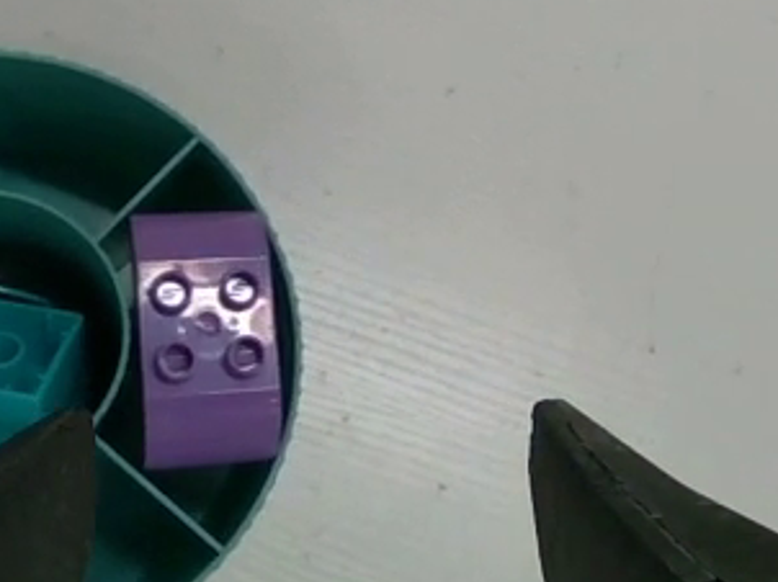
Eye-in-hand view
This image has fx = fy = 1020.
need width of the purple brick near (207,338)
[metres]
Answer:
0.031 metres.
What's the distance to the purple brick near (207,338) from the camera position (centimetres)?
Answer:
23.4 centimetres.
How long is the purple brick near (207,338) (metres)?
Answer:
0.059 metres.
